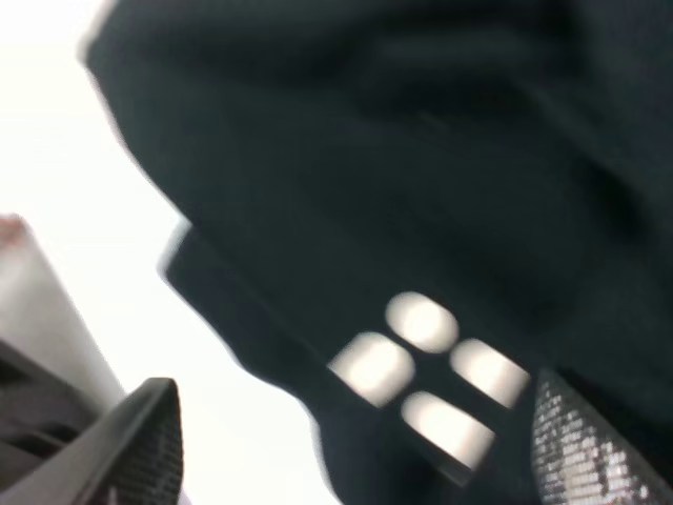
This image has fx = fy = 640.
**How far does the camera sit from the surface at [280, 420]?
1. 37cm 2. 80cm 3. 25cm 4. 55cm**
3

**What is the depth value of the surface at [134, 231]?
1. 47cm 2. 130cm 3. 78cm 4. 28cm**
4

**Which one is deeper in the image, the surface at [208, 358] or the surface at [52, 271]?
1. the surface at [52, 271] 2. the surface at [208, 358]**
1

